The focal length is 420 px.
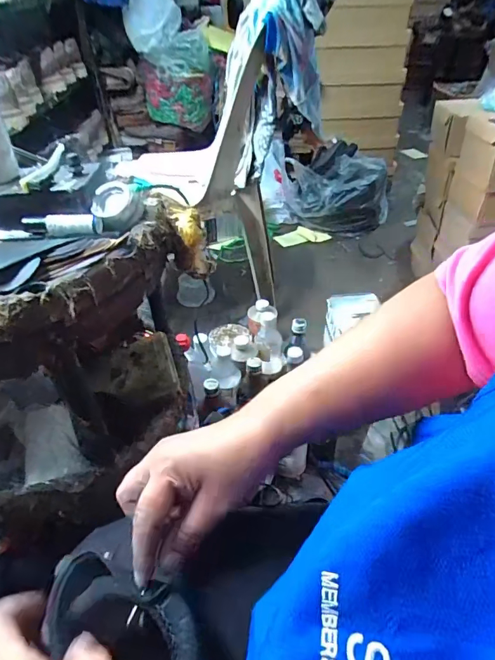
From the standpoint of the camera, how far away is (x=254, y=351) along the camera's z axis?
942 millimetres

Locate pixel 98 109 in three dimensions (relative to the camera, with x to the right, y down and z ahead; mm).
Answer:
(-549, -810, 1545)

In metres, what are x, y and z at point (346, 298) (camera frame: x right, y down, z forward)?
(0.214, -0.068, 0.910)

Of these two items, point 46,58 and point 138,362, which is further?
point 46,58

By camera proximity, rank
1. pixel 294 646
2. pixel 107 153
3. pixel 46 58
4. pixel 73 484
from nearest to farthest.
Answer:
pixel 294 646
pixel 73 484
pixel 46 58
pixel 107 153

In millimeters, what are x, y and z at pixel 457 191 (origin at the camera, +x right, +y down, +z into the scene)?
(511, -338, 1025)

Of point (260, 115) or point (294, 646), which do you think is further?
point (260, 115)

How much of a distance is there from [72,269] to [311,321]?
3.515 ft

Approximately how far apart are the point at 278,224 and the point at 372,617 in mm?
1573

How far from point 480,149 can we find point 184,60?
1.069 meters

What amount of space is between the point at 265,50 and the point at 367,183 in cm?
90.6

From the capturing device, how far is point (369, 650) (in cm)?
16.1

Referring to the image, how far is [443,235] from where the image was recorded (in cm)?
118.6

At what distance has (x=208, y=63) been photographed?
1569mm

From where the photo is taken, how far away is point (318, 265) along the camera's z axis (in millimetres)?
1428

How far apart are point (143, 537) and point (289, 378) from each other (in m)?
0.152

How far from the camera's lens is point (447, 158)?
1.125m

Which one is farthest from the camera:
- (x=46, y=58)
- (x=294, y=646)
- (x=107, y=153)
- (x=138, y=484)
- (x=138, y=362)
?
(x=107, y=153)

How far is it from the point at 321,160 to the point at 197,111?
520 millimetres

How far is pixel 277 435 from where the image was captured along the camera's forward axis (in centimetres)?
30.2

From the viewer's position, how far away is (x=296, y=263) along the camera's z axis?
1.401 m

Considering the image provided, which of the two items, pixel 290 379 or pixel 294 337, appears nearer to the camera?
pixel 290 379

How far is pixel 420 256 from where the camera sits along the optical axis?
1.268 m
